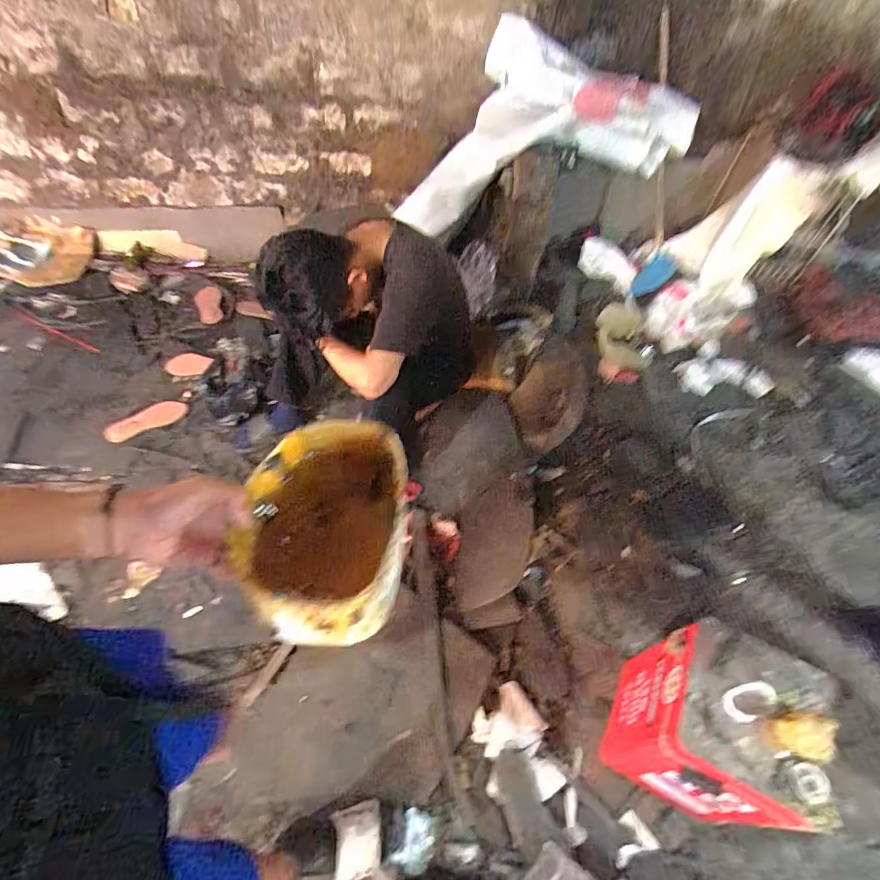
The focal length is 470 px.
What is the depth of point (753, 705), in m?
0.78
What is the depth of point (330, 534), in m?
0.39
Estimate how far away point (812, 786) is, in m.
0.70
